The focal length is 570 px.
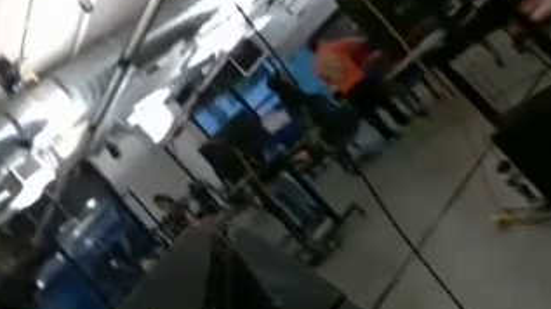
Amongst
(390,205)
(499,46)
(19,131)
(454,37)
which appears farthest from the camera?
(499,46)

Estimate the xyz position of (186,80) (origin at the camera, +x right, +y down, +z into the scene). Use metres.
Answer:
(-0.819, -0.675, 5.093)

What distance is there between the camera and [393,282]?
337.9 cm

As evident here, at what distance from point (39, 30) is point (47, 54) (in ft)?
1.282

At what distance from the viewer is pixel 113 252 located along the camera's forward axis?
471.7cm

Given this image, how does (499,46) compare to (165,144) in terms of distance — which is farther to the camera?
(499,46)

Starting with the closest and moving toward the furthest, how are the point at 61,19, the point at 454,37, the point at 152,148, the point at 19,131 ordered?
the point at 454,37 → the point at 61,19 → the point at 19,131 → the point at 152,148

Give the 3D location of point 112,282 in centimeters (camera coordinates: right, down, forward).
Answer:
(-139.6, 109.4, 466.2)

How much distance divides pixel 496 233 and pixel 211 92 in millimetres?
2776

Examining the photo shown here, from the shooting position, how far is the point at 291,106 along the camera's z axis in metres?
5.003

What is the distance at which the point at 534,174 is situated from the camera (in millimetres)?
2422

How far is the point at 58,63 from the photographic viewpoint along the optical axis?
435.5 centimetres

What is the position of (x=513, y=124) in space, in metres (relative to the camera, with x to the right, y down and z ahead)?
(0.881, -0.116, 2.334)

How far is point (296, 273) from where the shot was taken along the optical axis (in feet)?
0.279

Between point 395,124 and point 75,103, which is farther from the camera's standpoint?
point 395,124

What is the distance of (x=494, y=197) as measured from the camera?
3419 millimetres

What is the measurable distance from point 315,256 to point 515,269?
2.116 meters

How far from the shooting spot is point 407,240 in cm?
339.5

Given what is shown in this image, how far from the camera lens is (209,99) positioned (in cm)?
506.1

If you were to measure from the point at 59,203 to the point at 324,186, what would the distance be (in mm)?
2430

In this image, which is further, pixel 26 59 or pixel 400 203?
pixel 400 203

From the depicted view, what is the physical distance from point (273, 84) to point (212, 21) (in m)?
0.778

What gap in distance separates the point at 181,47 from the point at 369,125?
187.2 centimetres
